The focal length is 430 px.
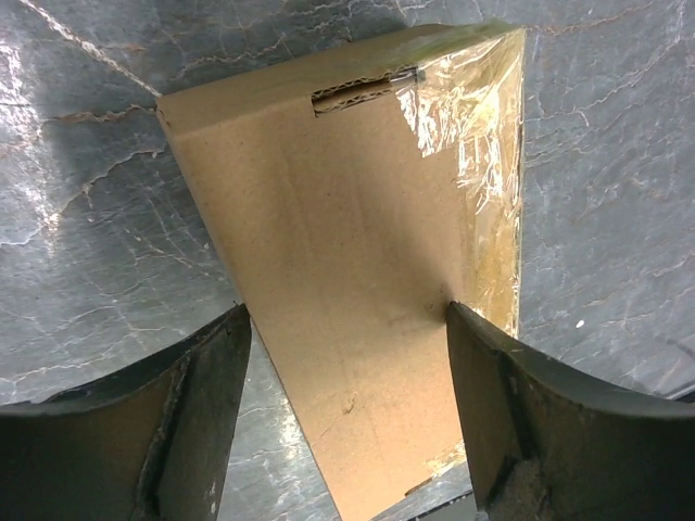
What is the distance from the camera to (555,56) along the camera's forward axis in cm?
18.2

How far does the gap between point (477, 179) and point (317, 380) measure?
79 mm

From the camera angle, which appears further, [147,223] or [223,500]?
[223,500]

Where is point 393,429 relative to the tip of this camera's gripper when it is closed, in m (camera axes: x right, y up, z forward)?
(0.017, -0.045, 0.013)

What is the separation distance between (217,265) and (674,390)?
503mm

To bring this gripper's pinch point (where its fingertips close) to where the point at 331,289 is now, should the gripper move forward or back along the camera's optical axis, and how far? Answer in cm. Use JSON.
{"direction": "back", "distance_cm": 2.8}

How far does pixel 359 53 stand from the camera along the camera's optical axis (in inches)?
4.87

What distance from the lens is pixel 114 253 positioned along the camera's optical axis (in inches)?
5.53

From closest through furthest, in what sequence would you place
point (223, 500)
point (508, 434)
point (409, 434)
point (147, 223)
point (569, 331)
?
point (508, 434), point (147, 223), point (409, 434), point (223, 500), point (569, 331)

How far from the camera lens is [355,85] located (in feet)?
0.324

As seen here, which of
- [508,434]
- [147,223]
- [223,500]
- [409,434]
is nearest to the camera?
[508,434]

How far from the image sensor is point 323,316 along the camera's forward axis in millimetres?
124

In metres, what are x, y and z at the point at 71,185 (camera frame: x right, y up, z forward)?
(-0.085, 0.023, 0.126)

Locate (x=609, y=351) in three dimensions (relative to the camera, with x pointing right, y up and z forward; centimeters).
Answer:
(20.3, -7.1, 33.5)

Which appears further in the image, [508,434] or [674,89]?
[674,89]

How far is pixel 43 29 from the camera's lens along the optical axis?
0.355 ft

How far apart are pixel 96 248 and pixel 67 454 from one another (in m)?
0.100

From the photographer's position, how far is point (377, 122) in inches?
4.14

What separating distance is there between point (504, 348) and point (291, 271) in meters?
0.057

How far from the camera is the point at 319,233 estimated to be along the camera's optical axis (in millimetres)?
112

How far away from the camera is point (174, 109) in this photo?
0.108 meters

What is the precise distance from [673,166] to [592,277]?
0.082 m

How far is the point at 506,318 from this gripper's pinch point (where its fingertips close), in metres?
0.061

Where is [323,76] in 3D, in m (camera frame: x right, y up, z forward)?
(-0.008, 0.047, 0.107)

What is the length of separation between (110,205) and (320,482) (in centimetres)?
19.5

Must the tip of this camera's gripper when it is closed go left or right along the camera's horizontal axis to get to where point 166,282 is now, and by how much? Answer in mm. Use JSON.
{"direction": "left", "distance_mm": 65}

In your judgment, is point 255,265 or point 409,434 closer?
point 255,265
